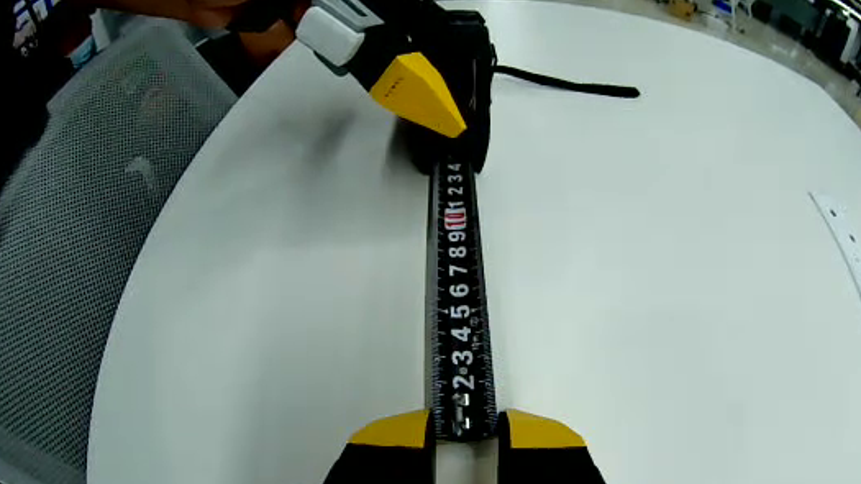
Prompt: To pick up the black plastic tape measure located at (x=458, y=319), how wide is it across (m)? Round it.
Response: 0.02m

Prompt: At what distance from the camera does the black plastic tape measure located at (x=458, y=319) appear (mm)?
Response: 132mm

